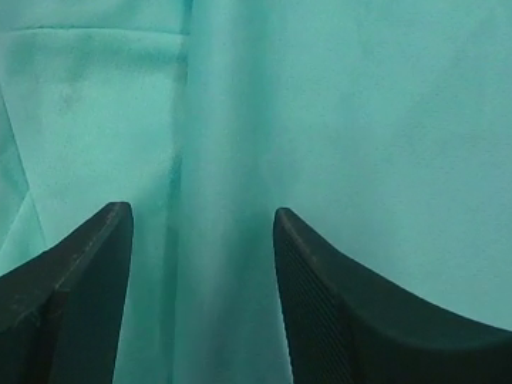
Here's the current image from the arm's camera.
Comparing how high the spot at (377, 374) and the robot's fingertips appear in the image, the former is lower.
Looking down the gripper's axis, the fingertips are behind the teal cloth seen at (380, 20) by 5.4 centimeters.
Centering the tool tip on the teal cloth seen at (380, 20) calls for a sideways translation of 5.3 centimeters to the right.
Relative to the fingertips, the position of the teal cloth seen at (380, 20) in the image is higher.
